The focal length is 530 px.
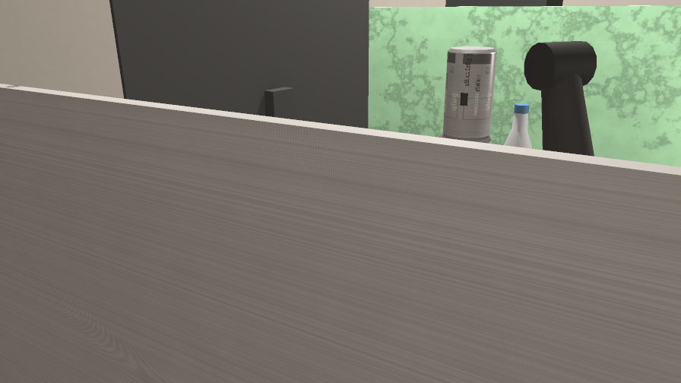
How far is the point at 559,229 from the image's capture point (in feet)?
1.229

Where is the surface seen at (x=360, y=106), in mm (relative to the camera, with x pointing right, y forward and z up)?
(48, 1249, 203)

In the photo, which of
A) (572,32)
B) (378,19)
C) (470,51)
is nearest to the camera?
(470,51)

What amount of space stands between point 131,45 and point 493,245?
634 millimetres

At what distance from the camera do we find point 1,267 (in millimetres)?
864

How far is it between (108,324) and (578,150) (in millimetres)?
705

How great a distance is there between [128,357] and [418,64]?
1082 millimetres

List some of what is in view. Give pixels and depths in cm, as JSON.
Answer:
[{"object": "can", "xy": [469, 92], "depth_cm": 70.7}]

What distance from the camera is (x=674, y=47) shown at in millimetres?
1165

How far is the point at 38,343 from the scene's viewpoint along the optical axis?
0.880m

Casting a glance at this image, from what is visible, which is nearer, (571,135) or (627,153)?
(571,135)

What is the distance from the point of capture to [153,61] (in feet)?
2.696

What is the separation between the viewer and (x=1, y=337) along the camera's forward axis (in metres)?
0.954

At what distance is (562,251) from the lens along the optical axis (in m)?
0.378

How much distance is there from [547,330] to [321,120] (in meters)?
0.819

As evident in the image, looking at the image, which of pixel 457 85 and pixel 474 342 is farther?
pixel 457 85

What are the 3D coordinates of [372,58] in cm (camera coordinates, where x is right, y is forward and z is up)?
(9.3, 155.1, 39.2)

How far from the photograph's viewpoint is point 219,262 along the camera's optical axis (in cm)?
57.7
